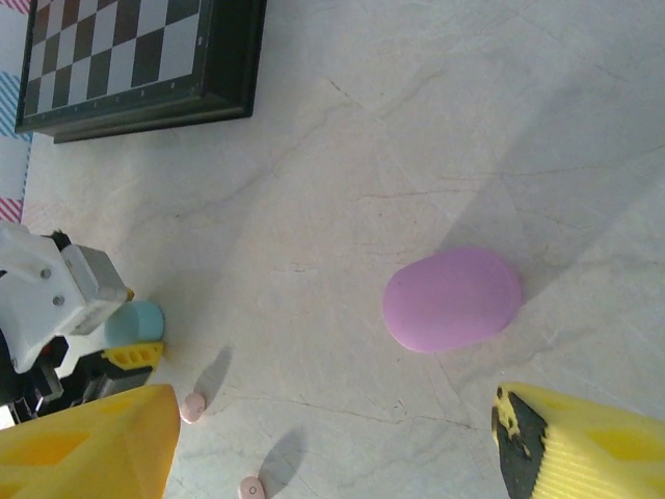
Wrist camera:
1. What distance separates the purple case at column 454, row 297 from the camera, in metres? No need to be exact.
It's 0.17m away.
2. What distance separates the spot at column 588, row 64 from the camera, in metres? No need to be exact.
It's 0.17m away.
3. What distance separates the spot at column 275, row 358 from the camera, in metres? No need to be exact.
It's 0.26m away.
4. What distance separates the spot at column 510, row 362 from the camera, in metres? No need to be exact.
It's 0.18m away.
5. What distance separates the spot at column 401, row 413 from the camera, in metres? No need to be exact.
It's 0.21m away.
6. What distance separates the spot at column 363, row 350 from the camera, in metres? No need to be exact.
It's 0.22m away.
